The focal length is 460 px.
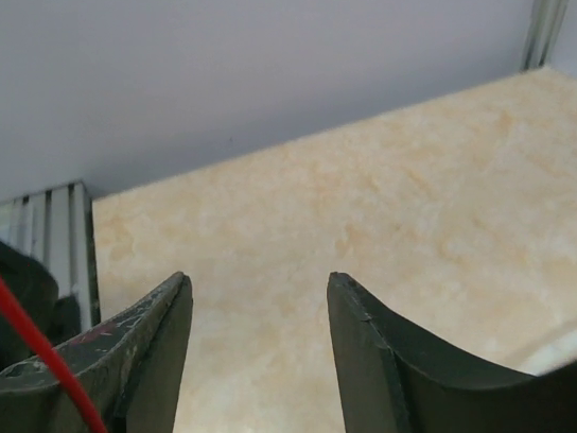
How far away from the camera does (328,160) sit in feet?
1.938

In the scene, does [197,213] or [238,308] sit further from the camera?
[197,213]

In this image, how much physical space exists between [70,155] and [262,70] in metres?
0.274

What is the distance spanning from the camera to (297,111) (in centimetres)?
66.3

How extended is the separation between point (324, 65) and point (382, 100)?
12.2 centimetres

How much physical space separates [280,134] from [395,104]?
0.189 metres

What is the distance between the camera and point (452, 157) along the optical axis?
1.871ft

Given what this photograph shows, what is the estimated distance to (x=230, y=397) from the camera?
368 mm

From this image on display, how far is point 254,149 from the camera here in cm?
67.5

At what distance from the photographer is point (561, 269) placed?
0.430 metres

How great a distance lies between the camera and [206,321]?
0.426 m

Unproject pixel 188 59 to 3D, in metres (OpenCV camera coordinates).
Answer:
(-0.124, -0.194, 0.564)

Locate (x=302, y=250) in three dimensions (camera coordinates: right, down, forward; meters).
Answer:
(0.015, 0.036, 0.480)

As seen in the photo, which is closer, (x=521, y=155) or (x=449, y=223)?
(x=449, y=223)

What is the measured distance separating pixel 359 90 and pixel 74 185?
42.3 cm

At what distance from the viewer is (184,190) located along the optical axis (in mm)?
576

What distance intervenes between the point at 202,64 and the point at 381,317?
1.744 feet

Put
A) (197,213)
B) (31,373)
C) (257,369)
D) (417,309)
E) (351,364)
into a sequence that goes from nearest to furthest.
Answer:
(31,373), (351,364), (257,369), (417,309), (197,213)

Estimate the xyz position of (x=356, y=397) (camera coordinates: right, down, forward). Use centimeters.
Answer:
(1.6, 4.1, 10.5)

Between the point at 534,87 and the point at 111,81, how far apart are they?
1.920 feet

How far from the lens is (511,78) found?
0.702 meters

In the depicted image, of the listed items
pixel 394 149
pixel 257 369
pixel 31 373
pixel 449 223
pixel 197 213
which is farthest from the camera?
pixel 394 149

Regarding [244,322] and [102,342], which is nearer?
[102,342]
